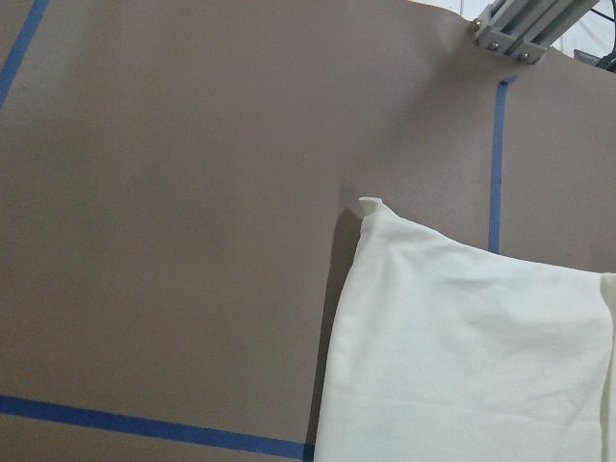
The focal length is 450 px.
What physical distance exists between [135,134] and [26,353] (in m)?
0.166

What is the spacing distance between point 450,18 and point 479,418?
1.184ft

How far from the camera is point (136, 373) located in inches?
11.37

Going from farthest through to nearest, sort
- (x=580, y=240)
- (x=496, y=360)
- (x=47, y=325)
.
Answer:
(x=580, y=240), (x=496, y=360), (x=47, y=325)

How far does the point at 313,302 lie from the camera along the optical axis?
0.329 m

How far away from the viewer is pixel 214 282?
0.316m

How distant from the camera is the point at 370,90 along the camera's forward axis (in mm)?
391

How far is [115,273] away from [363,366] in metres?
0.183

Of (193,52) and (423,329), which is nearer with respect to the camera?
(423,329)

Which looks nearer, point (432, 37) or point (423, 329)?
point (423, 329)

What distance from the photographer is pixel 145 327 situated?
298 millimetres

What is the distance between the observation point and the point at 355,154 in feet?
1.217

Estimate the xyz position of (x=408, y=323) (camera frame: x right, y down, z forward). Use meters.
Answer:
(0.076, 0.068, 0.338)

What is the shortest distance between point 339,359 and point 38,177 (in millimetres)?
245

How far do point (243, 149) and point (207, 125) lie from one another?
34 mm

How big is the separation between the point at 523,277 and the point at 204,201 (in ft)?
0.874

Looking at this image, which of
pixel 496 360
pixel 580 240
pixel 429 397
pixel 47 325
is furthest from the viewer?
pixel 580 240

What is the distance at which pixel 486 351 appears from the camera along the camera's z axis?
13.58 inches

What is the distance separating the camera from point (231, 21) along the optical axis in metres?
0.379

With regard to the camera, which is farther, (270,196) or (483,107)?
(483,107)

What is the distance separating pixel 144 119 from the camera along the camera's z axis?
0.339 meters

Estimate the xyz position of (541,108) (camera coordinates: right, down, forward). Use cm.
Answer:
(22.4, -12.1, 43.0)

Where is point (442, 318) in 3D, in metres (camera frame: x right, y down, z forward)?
(0.103, 0.065, 0.346)
